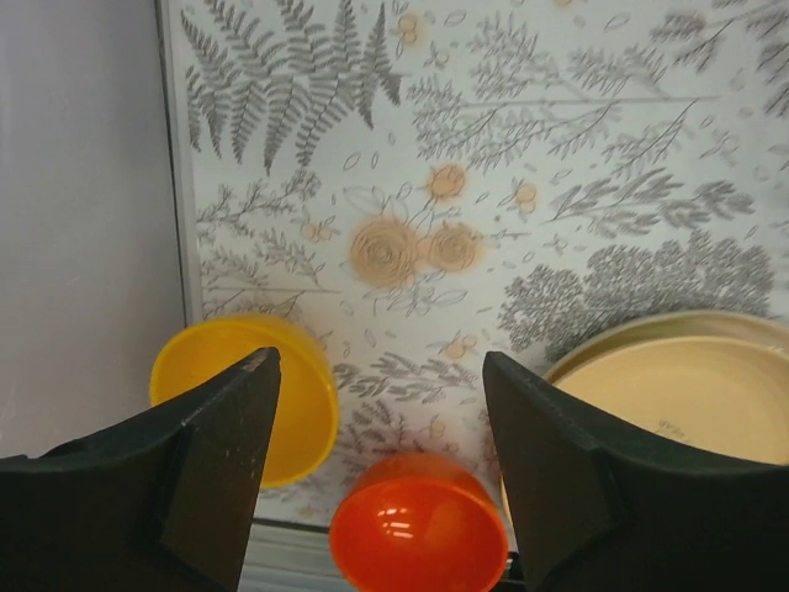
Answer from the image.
Judging by the photo, is the small cup near (215, 344) more to the left or more to the right than the orange bowl near (417, 527)?
Left.
In the image, going from the orange bowl near (417, 527) to the small cup near (215, 344), is the direction up or down?
Up.
Will moving the gripper forward by 6.8 centimeters undershoot the small cup near (215, 344) at the fingertips? Reply YES or NO.
YES.
